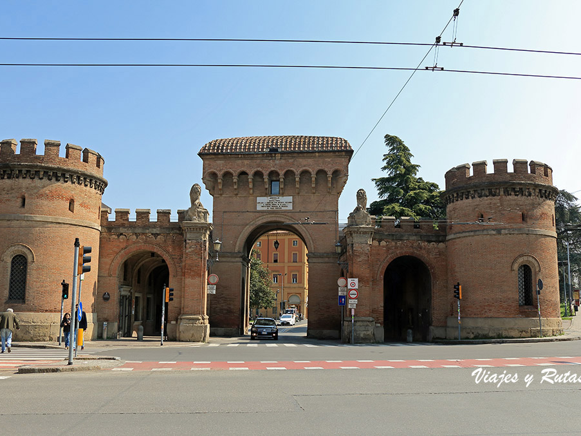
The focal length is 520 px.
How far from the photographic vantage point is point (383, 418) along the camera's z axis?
7981 mm

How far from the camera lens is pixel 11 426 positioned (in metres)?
7.39

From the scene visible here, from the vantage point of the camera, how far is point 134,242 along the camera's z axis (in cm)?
2933

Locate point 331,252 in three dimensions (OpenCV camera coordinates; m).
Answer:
(2.65, 2.23, 34.35)

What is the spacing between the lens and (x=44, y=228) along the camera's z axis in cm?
2528

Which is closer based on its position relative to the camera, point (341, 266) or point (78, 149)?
point (78, 149)

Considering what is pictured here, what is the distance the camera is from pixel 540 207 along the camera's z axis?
28.3m

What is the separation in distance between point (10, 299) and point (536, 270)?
26422mm

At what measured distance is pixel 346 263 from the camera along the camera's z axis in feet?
101

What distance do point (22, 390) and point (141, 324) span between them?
25.8 metres

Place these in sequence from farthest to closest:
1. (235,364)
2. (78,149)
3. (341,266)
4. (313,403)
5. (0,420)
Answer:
1. (341,266)
2. (78,149)
3. (235,364)
4. (313,403)
5. (0,420)

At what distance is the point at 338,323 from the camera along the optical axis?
3379 cm

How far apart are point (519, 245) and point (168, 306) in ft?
62.3

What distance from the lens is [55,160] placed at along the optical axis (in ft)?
84.4

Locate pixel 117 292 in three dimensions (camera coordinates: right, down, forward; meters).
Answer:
(-9.60, 4.10, 29.10)

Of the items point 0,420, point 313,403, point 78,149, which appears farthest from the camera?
point 78,149

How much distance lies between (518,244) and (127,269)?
2244 cm

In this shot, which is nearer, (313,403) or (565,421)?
(565,421)

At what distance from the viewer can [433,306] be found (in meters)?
29.9

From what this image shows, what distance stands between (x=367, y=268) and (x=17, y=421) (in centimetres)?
2255

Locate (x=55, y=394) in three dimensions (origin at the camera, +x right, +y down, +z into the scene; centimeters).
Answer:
(-450, 338, 1005)

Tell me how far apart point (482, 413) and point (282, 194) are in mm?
27259
